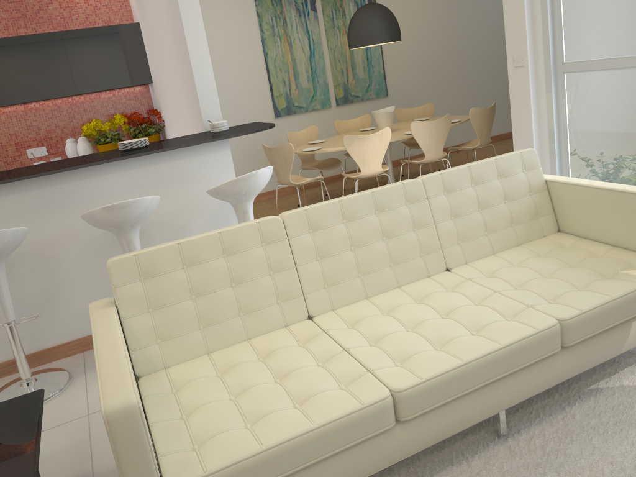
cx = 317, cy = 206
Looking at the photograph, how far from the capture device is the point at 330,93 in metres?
7.46

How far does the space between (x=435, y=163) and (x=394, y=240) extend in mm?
5329

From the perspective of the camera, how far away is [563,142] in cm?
483

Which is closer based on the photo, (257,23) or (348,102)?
(257,23)

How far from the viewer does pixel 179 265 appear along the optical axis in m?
2.36

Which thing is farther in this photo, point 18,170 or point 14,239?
point 18,170

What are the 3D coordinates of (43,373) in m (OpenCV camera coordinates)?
(-1.65, 1.01, 3.31)

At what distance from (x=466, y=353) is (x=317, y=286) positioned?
775mm

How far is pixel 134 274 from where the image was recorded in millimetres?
2293

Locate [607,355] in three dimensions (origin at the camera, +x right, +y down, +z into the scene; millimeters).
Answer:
(1227, 633, 2328)

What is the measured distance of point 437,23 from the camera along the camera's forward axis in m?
7.98

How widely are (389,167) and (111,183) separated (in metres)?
3.64

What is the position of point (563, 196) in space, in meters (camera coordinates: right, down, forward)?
(1.35, -0.05, 3.03)

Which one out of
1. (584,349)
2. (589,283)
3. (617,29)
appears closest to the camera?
(584,349)

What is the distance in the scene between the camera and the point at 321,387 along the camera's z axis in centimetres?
199

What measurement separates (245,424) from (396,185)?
1.40 m

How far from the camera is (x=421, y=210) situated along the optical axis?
2808 millimetres

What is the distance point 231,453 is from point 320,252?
3.54ft

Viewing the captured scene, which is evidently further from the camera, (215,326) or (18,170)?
(18,170)

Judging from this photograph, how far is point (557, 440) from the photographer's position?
2.15m

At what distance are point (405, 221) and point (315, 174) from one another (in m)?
4.84

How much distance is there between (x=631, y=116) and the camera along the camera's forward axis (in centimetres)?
421

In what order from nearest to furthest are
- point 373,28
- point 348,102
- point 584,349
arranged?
1. point 584,349
2. point 373,28
3. point 348,102
